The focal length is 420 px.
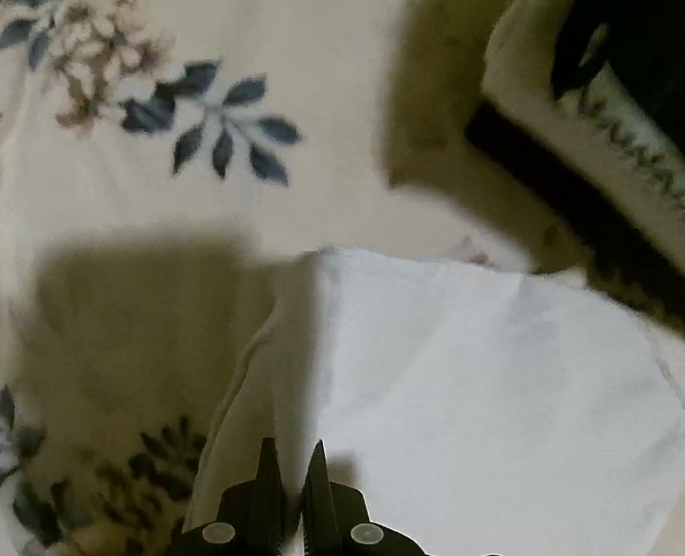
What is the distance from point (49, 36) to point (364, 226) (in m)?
0.23

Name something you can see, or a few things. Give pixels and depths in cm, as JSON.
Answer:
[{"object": "white garment", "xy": [484, 373], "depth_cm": 16.1}, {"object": "floral bedspread", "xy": [25, 157], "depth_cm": 17.2}]

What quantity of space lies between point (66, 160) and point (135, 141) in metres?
0.04

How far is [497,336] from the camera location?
0.16 meters

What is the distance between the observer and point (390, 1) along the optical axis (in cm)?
20.2

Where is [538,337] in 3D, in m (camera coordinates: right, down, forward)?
(0.088, 0.023, 0.168)

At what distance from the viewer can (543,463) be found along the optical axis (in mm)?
160

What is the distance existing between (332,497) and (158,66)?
214 mm

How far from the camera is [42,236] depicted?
0.17 m

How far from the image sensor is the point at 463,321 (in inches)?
6.29

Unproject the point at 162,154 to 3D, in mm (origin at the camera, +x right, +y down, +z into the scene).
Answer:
(-83, -62, 178)

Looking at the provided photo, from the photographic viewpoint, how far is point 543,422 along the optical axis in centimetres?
16.4

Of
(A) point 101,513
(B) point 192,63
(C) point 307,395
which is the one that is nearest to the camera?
(C) point 307,395

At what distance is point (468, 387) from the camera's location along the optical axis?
0.16 meters

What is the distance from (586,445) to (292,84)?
0.734ft

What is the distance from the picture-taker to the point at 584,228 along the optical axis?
0.18m

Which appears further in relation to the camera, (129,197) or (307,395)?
(129,197)
